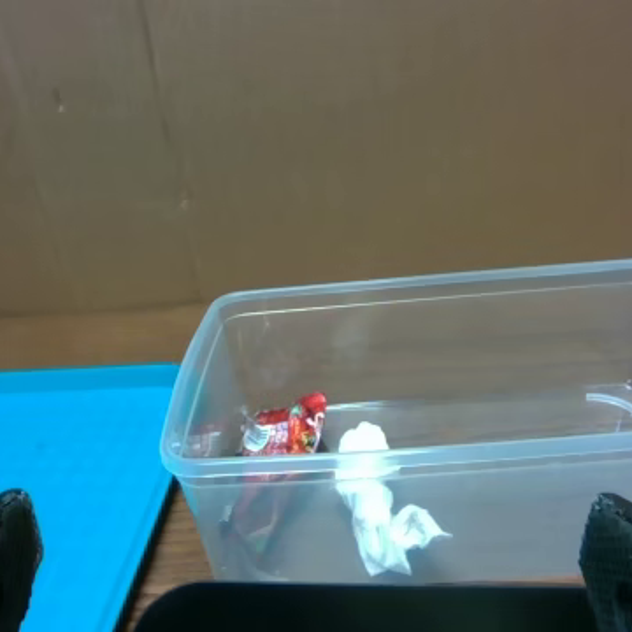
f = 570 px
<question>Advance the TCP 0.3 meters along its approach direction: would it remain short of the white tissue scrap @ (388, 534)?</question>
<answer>No.</answer>
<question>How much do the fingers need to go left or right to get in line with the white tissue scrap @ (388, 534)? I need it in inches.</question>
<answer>About 1.5 inches to the right, I think.</answer>
